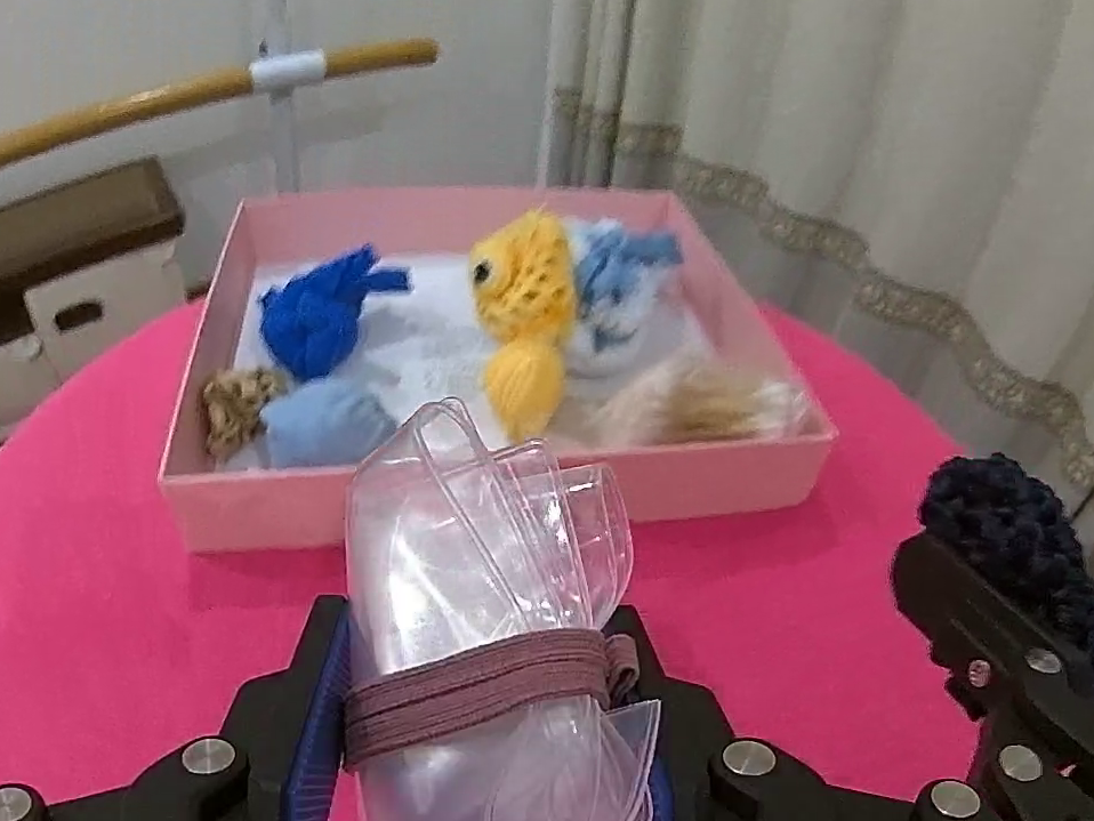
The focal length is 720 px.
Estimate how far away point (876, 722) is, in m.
0.235
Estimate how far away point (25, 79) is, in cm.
97.2
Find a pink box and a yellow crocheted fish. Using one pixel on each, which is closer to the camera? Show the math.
Pink box: pixel (225, 510), depth ~ 27.6 cm
Yellow crocheted fish: pixel (523, 279), depth ~ 32.6 cm
Compare the depths: 27.6 < 32.6
Closer to the camera: pink box
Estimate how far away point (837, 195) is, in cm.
101.9
